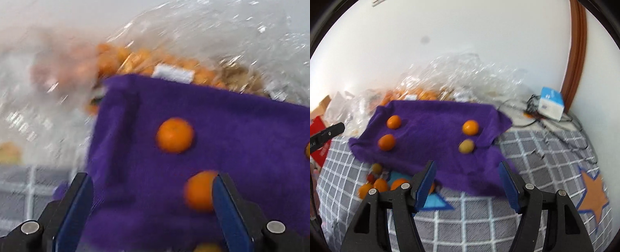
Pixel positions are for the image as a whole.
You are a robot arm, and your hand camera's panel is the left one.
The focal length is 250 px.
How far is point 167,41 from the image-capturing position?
376mm

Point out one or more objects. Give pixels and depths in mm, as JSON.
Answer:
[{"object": "orange", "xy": [200, 191], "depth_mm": 224}, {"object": "purple cloth", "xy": [239, 124], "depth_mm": 342}]

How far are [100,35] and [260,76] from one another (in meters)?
0.282

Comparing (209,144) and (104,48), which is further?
(104,48)

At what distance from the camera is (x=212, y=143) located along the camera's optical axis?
12.11 inches

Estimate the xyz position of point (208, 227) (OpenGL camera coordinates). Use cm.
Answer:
(4.4, -8.3, -19.2)

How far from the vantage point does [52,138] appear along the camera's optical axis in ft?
0.881

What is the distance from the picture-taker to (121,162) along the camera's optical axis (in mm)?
249

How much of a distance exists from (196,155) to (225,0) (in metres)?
0.248

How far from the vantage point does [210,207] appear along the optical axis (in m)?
0.219

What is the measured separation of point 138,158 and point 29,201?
0.408ft

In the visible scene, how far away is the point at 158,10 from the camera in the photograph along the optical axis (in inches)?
13.58

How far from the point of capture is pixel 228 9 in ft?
1.222

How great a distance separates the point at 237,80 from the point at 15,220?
0.358m

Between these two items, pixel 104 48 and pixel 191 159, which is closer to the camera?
pixel 191 159

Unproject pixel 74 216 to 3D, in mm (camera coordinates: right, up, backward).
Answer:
(-30, -34, -87)

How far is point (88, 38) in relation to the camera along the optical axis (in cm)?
41.9

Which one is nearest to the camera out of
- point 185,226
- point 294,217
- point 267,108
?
point 185,226
